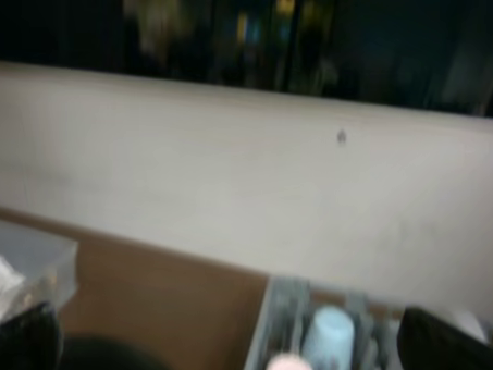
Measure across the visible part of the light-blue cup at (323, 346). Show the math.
Physical span: about 6.9 cm
Edge pixels: (303, 344), (352, 350)
Span in the image = sqrt((352 - 303)^2 + (350 - 344)^2) = 49 px
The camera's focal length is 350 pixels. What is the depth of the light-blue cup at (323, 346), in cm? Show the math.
Depth = focal length * physical span / span in the image = 350 * 6.9 / 49 = 49.3 cm
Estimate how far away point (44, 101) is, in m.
0.849
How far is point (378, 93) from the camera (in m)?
0.651
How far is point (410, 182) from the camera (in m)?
0.668
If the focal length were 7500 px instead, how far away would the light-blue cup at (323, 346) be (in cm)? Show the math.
Depth = focal length * physical span / span in the image = 7500 * 6.9 / 49 = 1056.1 cm
